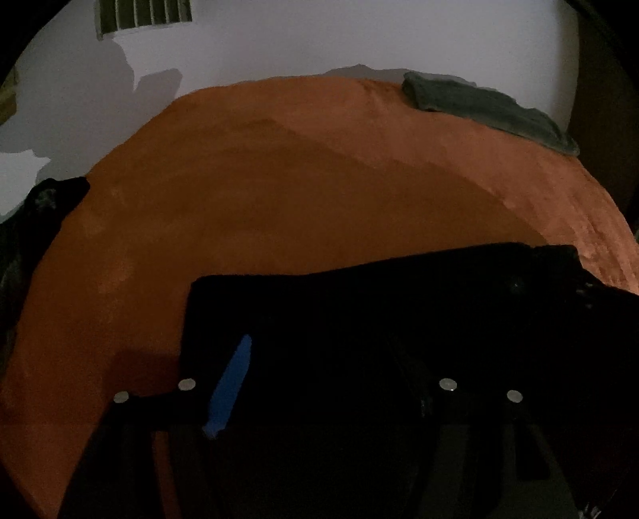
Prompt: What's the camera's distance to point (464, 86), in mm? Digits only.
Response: 440

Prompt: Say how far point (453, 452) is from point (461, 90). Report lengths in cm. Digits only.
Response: 72.6

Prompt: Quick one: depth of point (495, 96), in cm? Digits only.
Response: 41.9

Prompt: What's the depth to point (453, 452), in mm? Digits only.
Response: 46

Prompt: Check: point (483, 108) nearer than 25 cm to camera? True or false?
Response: False

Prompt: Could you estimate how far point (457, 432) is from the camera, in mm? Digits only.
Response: 54

